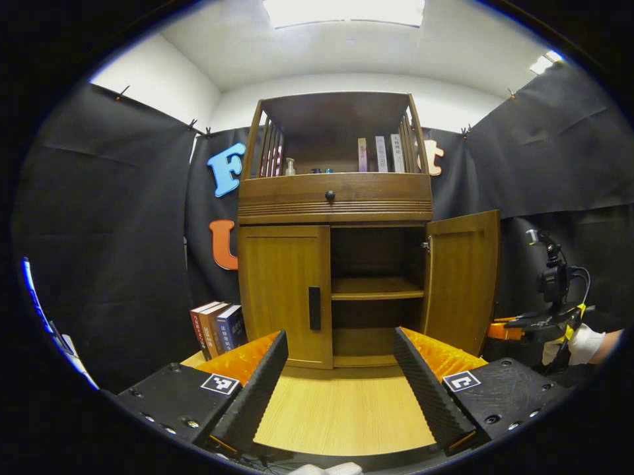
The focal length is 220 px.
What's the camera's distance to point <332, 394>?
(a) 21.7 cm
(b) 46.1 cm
b
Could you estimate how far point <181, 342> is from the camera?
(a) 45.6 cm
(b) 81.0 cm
b
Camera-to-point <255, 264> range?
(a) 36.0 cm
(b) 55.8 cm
b
